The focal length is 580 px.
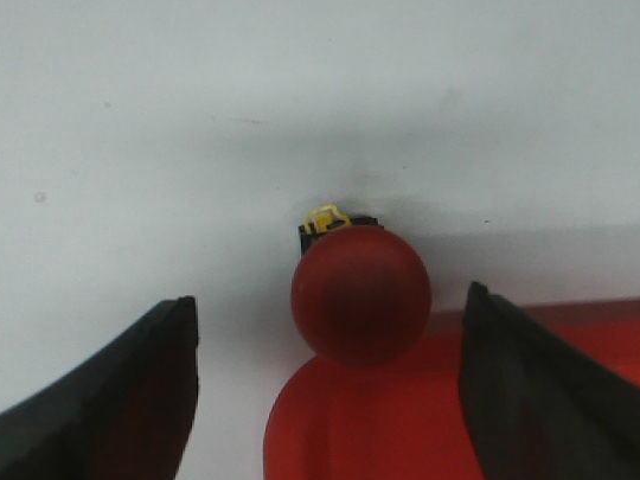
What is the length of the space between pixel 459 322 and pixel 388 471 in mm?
65

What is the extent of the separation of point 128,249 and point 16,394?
0.069m

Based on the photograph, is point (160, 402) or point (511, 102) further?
point (511, 102)

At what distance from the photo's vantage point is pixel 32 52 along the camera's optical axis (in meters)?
0.225

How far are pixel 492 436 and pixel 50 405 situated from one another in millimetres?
71

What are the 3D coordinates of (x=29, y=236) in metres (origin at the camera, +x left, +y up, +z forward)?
(0.113, 0.002, 0.229)

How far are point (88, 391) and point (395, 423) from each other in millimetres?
177

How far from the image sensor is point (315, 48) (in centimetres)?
23.2

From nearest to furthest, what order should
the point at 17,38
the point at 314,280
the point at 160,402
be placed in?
the point at 160,402
the point at 314,280
the point at 17,38

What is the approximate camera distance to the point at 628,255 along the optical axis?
0.240 metres

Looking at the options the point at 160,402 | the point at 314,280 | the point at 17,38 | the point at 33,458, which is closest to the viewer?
the point at 33,458

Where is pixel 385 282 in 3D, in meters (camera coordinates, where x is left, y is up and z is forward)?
(-0.018, -0.012, 0.161)

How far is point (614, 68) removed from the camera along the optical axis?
0.240 metres

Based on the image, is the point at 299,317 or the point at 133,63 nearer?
the point at 299,317

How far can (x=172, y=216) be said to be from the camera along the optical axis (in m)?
0.232

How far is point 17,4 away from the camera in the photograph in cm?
22.3

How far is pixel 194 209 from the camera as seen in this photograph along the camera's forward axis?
0.232m

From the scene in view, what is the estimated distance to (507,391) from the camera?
0.099m

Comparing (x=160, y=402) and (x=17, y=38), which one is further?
(x=17, y=38)

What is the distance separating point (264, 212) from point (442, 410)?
0.353ft

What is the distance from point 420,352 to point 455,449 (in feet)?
0.189

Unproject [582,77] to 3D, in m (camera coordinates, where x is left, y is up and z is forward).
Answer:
(-0.110, 0.068, 0.239)

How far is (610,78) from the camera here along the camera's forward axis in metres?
0.240
